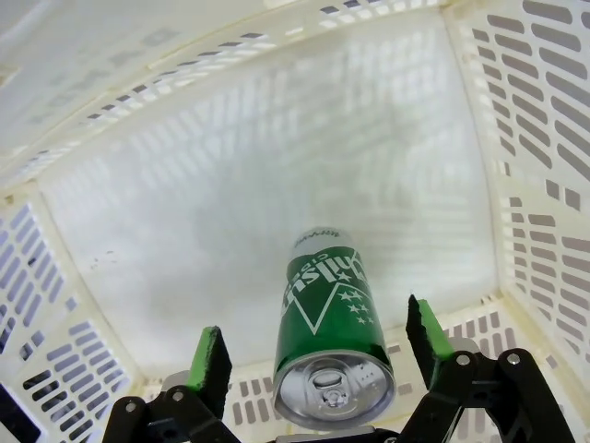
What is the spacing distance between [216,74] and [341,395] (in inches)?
7.86

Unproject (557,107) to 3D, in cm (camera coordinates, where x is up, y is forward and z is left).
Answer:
(5.5, 11.3, -12.0)

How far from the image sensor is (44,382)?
188mm

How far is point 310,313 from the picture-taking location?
14.5 cm

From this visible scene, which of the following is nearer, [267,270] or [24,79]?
[24,79]

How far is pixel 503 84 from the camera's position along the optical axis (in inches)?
6.07

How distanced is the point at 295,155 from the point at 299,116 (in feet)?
0.09

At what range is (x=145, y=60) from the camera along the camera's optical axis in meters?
0.11

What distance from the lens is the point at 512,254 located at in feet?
0.70

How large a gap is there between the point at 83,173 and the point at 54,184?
37mm

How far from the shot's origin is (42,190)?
23.8 centimetres

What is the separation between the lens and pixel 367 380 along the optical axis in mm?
124

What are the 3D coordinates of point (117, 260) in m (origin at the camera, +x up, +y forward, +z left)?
(-0.029, 0.259, 0.153)

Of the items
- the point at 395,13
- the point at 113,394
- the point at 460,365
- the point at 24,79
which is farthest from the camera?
the point at 113,394

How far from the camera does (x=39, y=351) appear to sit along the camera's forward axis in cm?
19.6

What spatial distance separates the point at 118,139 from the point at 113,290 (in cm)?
13.5

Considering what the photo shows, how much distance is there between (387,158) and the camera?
0.22 meters

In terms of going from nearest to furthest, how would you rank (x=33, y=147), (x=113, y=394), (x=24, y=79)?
(x=24, y=79)
(x=33, y=147)
(x=113, y=394)

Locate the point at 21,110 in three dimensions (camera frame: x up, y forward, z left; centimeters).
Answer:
(4.1, 8.4, 9.7)

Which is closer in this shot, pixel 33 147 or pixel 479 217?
pixel 33 147

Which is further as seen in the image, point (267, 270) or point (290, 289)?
point (267, 270)

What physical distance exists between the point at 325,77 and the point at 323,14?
0.06 m

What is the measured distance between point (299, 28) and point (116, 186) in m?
0.18
